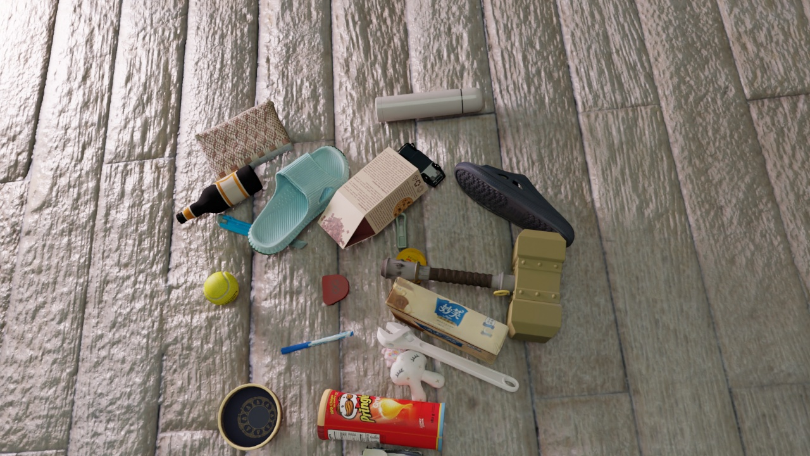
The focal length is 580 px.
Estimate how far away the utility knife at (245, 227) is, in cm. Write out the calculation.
Edge pixels: (217, 219), (302, 248)
Real span across the view ≈ 18.5 cm
Span in the image = √((302 - 217)² + (248 - 219)²) = 90 px
Depth = focal length · real span / span in the image = 580 · 18.5 / 90 = 119.2 cm
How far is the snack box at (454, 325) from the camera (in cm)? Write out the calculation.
Edge pixels: (389, 294), (502, 347)
Real span across the view ≈ 22.0 cm
Span in the image = √((502 - 389)² + (347 - 294)²) = 125 px
Depth = focal length · real span / span in the image = 580 · 22.0 / 125 = 102.1 cm
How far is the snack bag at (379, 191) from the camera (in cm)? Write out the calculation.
Edge pixels: (330, 236), (413, 164)
Real span across the view ≈ 21.6 cm
Span in the image = √((413 - 330)² + (236 - 164)²) = 110 px
Depth = focal length · real span / span in the image = 580 · 21.6 / 110 = 113.9 cm
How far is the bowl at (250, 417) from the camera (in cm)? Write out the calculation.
Edge pixels: (250, 383), (250, 450)
Real span across the view ≈ 12.1 cm
Span in the image = 450 - 383 = 67 px
Depth = focal length · real span / span in the image = 580 · 12.1 / 67 = 104.7 cm
